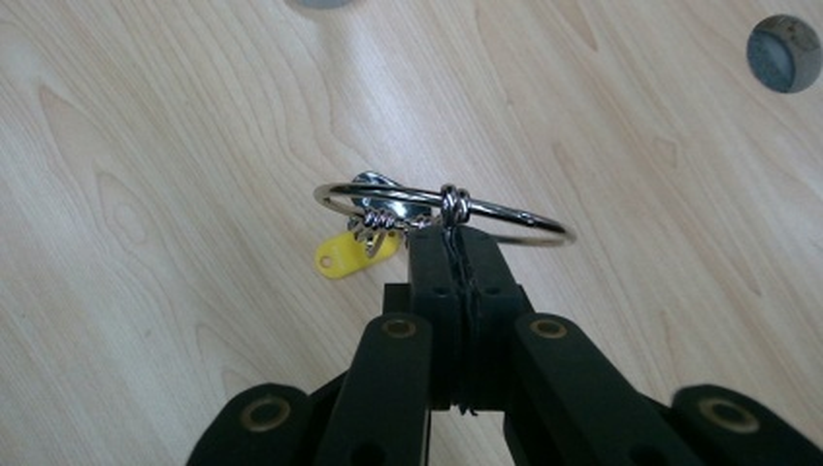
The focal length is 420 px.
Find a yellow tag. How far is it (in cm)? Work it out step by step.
Location: (340, 257)
Opposite edges: (351, 234), (364, 267)
Apparent size = √((364 − 351)² + (267 − 234)²) = 35 px
Actual size ≈ 1.9 cm
Distance = focal length × actual size ÷ apparent size = 420 × 1.9 ÷ 35 = 22.8 cm
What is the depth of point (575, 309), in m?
0.241
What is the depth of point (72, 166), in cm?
22.3
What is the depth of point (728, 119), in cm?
25.3
